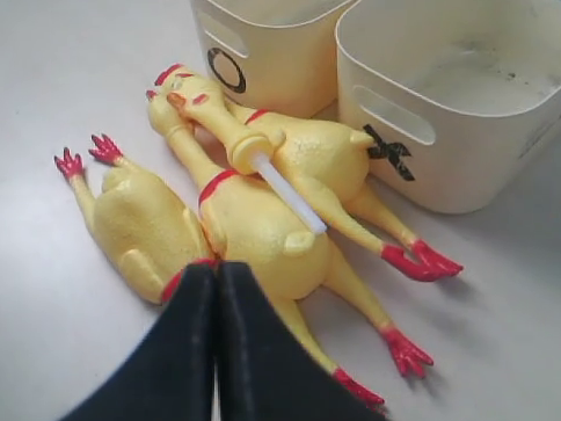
1. To tow the red feet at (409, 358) over to the chicken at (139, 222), which way should the robot drag it, left or right?
left
2. A scan reads the image's pixels row by row starting from the top. Which does it reach first, the chicken or the red feet?
the chicken
3. In the camera image, does the chicken fail to be on the gripper's left?
no
4. The red feet lands on which side, left or right, if the image is flipped top-to-bottom?
right
